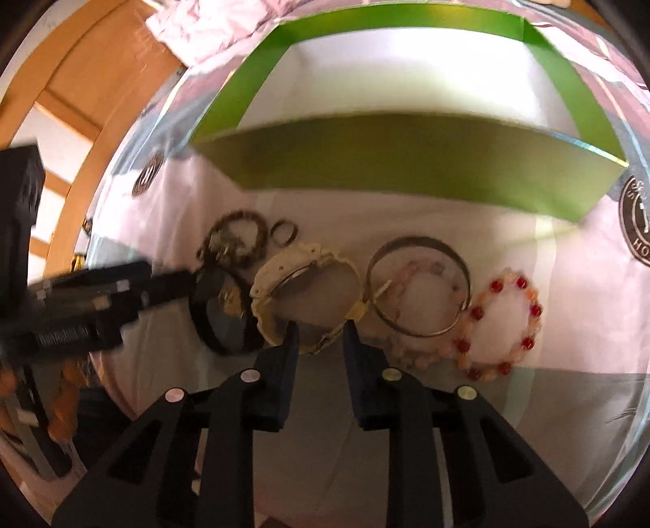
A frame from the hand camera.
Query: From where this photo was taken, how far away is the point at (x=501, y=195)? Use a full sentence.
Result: Seen from the camera, the point at (x=501, y=195) lies at a depth of 11.8 centimetres.
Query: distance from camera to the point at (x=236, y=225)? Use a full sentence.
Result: The camera depth at the point at (x=236, y=225) is 20.2 centimetres.
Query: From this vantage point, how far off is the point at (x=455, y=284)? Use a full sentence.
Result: The depth of the point at (x=455, y=284) is 12.9 centimetres.
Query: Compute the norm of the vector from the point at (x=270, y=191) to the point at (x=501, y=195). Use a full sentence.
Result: The direct distance between the point at (x=270, y=191) and the point at (x=501, y=195) works out to 17.1 centimetres.
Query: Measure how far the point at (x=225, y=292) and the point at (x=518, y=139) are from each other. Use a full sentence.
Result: distance from the point at (x=225, y=292) to the point at (x=518, y=139) is roughly 20.1 centimetres
